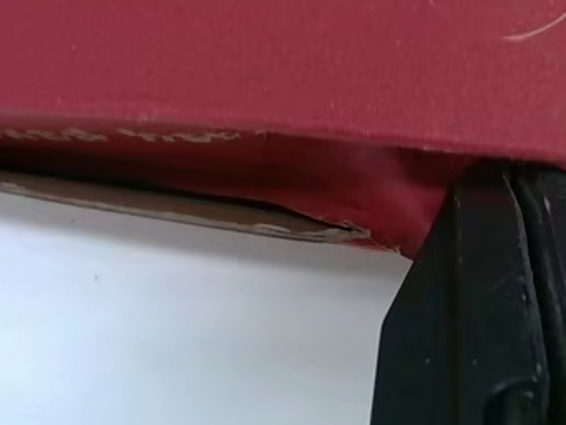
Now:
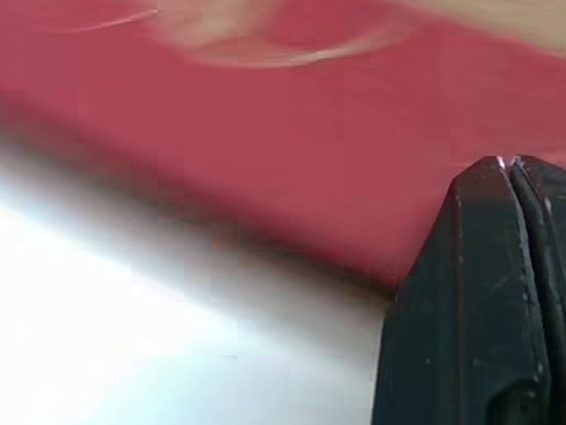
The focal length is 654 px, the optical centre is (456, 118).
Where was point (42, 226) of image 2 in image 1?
out of view
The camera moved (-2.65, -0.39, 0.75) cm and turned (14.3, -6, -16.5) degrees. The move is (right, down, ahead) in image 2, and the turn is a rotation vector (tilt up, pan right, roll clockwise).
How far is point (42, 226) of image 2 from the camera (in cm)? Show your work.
Match in image 1: out of view, so can't triangulate
Depth ~ 11.3 cm
